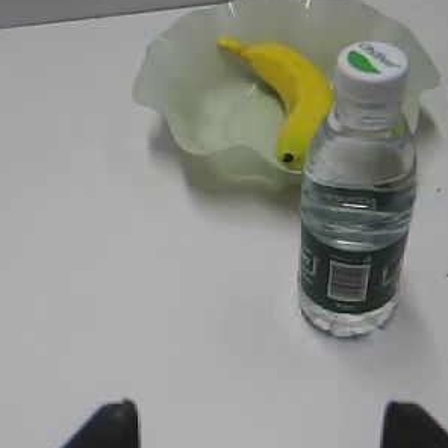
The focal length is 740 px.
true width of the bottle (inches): 2.2
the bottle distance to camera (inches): 13.9
